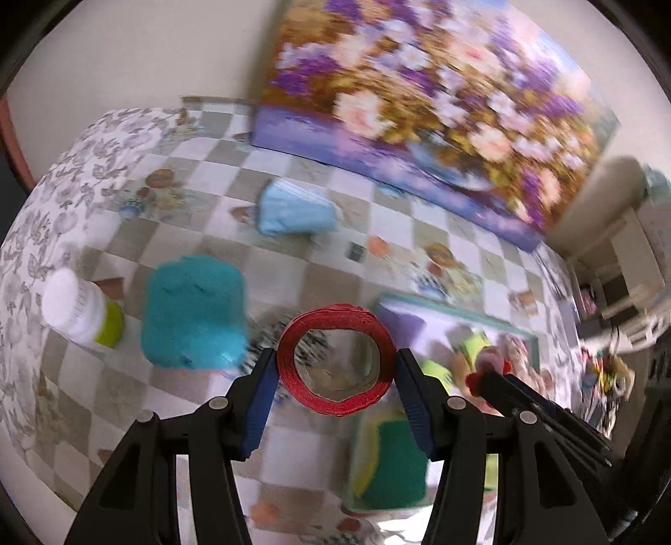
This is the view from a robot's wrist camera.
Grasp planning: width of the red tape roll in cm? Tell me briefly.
5.5 cm, roughly.

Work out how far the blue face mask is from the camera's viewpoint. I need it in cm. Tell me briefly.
Approximately 29.0 cm.

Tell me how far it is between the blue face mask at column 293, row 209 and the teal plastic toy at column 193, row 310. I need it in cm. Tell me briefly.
I get 17.7 cm.

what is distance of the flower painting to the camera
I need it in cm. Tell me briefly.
Somewhere near 28.2 cm.

